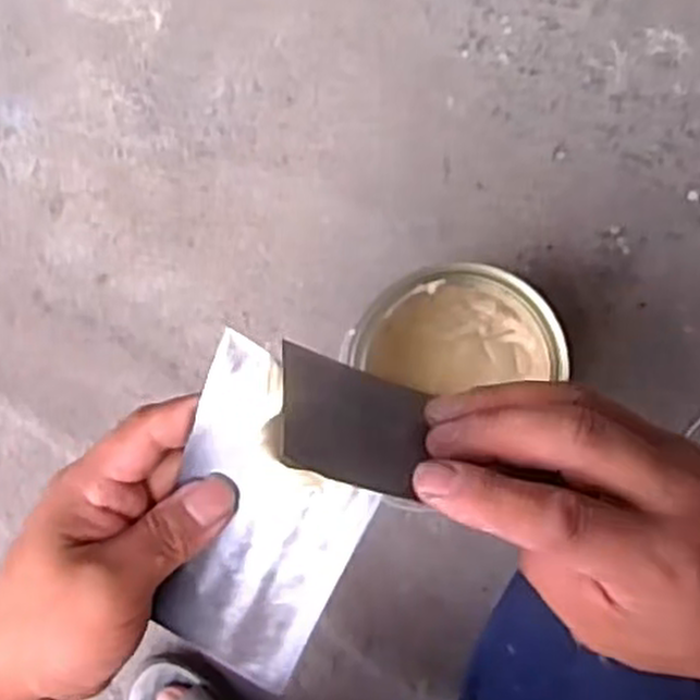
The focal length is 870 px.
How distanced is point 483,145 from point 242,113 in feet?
0.769

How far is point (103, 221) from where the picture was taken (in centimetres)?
87.5

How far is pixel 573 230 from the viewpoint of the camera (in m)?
0.828

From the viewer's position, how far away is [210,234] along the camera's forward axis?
2.817 ft

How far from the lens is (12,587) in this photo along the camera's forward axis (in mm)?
304

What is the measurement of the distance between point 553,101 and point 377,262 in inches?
8.62

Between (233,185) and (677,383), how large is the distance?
1.479ft

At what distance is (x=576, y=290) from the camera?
0.820 metres

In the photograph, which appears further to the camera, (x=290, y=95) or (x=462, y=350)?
(x=290, y=95)

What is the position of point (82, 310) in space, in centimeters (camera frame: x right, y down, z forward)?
(-26.5, -3.6, 85.5)

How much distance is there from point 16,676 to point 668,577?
22.6 cm

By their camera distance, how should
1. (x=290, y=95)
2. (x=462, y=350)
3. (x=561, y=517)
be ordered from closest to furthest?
(x=561, y=517)
(x=462, y=350)
(x=290, y=95)

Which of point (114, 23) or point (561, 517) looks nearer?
point (561, 517)

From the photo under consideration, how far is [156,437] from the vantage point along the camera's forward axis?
0.315 m

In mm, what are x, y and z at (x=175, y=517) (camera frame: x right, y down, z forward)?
(-65, 63, 318)

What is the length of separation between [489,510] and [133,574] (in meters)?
0.129

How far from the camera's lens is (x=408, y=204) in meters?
0.843

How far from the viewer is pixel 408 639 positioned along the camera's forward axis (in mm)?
763

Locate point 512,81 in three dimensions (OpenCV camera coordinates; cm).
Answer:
(14.9, -24.5, 86.0)

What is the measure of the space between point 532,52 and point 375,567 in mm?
499

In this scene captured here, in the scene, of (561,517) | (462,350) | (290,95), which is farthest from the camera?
(290,95)

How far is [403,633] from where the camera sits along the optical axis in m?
0.765
